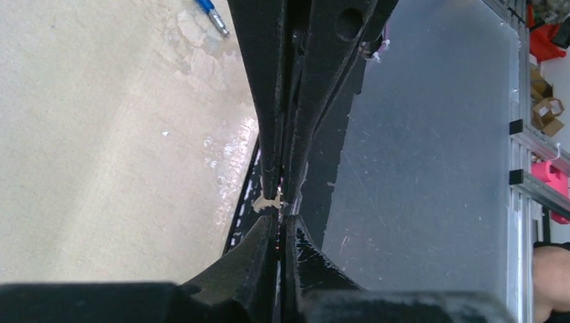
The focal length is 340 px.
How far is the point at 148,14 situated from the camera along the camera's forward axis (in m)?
0.378

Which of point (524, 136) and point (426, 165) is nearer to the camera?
point (426, 165)

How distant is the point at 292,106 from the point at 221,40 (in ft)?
1.076

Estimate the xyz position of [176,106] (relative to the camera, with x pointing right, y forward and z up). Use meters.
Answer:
(-0.115, 0.371, 0.059)

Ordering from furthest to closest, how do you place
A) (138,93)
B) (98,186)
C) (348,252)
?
1. (348,252)
2. (138,93)
3. (98,186)

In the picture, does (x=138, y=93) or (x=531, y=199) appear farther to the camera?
(x=531, y=199)

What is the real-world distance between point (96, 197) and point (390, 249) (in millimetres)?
360

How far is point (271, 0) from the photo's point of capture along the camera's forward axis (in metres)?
0.096

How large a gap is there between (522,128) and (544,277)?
29.0cm

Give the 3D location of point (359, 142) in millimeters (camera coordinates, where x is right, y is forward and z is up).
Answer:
(106, 478, 27)

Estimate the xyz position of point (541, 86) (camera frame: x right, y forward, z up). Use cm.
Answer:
(184.1, 235.6, 53.7)

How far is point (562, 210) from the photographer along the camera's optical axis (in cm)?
68.4

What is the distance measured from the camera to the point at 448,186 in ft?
1.816

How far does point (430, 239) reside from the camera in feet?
1.664

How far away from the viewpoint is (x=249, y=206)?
386 millimetres

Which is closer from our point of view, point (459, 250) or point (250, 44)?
point (250, 44)

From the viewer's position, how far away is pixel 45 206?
0.977 feet

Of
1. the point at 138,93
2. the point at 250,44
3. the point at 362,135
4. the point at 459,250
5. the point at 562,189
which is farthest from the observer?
the point at 562,189

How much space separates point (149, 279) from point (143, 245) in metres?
0.032

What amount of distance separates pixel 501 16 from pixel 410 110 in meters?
0.449

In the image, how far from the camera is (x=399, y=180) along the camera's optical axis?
1.638 ft

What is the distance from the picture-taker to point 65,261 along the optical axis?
296mm

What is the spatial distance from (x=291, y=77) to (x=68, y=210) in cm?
27.8
